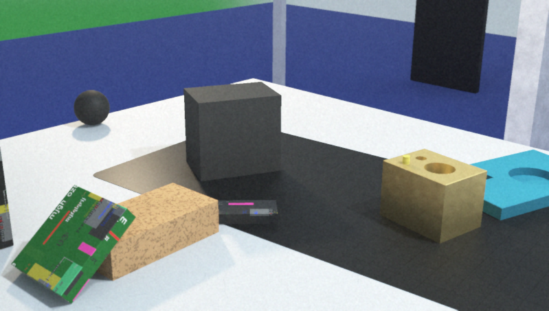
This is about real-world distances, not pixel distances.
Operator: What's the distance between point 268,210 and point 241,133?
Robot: 4.4 inches
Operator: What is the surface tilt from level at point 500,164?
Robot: 0 degrees
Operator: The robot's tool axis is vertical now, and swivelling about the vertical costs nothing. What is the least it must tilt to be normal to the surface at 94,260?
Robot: 90 degrees
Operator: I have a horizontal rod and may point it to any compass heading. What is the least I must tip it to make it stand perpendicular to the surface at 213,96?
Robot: 90 degrees
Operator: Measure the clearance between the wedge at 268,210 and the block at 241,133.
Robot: 1.9 inches
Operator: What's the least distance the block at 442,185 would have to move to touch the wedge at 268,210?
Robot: 3.6 inches
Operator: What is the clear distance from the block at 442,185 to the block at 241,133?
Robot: 5.4 inches
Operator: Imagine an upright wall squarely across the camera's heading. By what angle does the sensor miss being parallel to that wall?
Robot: 20 degrees
